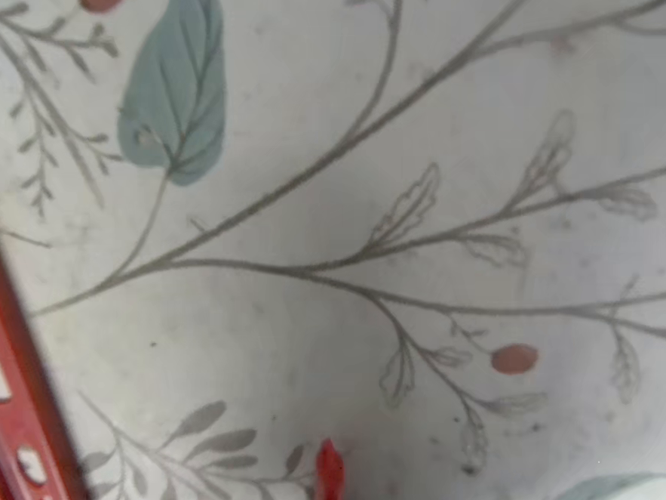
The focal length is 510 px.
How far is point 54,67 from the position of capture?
0.081m

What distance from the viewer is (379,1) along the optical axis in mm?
77

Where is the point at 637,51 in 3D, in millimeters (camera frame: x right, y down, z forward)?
(47, -28, 78)

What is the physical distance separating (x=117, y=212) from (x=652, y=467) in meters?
0.107

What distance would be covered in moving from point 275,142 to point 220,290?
2.6cm

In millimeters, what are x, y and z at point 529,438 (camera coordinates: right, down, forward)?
(37, 33, 94)

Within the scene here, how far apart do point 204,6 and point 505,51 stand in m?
0.047

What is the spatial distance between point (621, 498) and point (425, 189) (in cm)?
6.9

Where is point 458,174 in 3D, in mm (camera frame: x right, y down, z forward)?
(21, -11, 83)

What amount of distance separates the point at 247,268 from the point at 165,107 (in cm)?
2.8

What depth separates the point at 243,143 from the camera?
8.3 cm

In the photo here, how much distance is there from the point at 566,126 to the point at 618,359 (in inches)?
1.58

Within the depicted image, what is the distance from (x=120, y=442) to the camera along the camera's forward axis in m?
0.097

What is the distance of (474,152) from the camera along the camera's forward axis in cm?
8.2

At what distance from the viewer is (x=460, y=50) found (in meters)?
0.079

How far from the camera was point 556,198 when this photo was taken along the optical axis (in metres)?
0.084

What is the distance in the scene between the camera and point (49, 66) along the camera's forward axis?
0.081m

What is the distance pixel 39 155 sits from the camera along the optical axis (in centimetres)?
8.4
